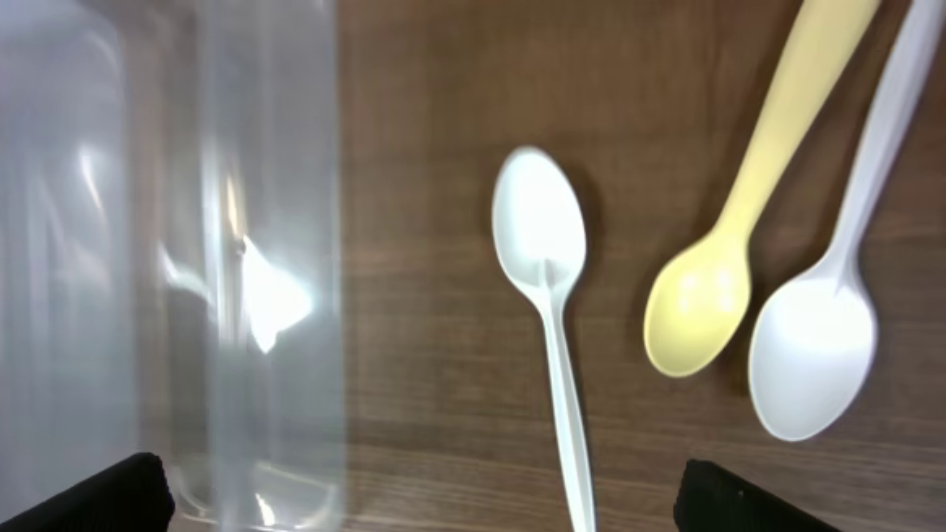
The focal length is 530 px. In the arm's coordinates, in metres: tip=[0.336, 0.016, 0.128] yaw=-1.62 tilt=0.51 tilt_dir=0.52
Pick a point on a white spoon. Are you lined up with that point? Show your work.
White spoon: at (552, 308)
Where the gripper would land: (516, 368)
Error right in the picture ≈ 0.016 m
Error up in the picture ≈ 0.026 m
Picture right, in the arm's axes = (cos(yaw), sin(yaw)) = (cos(-1.62), sin(-1.62)) = (-0.049, -0.999)
Picture up, in the arm's axes = (-sin(yaw), cos(yaw)) = (0.999, -0.049)
Move = error right * picture right + error up * picture up = 0.016 * (-0.049, -0.999) + 0.026 * (0.999, -0.049) = (0.025, -0.017) m
Target = tip + move = (0.336, 0.016) + (0.025, -0.017) = (0.361, -0.001) m
Distance to move = sqrt(0.025^2 + (-0.017)^2) = 0.030 m
Lined up (within 0.02 m)? 0.030 >= 0.02, so no
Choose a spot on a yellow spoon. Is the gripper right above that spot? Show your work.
Yellow spoon: at (735, 211)
Where the gripper would land: (516, 368)
Error right in the picture ≈ 0.082 m
Error up in the picture ≈ 0.063 m
Picture right, in the arm's axes = (cos(yaw), sin(yaw)) = (cos(-1.62), sin(-1.62)) = (-0.049, -0.999)
Picture up, in the arm's axes = (-sin(yaw), cos(yaw)) = (0.999, -0.049)
Move = error right * picture right + error up * picture up = 0.082 * (-0.049, -0.999) + 0.063 * (0.999, -0.049) = (0.059, -0.085) m
Target = tip + move = (0.336, 0.016) + (0.059, -0.085) = (0.395, -0.069) m
Distance to move = sqrt(0.059^2 + (-0.085)^2) = 0.103 m
Lined up (within 0.02 m)? 0.103 >= 0.02, so no
